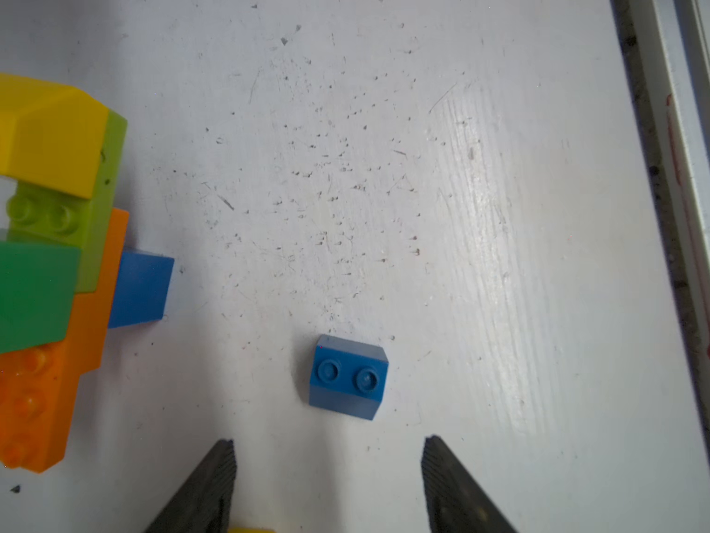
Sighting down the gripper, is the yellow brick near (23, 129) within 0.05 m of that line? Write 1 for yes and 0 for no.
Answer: 0
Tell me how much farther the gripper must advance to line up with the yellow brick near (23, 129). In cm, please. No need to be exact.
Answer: about 3 cm
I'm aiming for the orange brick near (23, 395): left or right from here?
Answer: left
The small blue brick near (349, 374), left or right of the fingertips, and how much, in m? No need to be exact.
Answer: right 0.01 m
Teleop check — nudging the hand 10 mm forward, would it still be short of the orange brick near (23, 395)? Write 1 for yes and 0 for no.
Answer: 1
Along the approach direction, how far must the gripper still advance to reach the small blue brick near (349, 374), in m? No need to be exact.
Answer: about 0.04 m
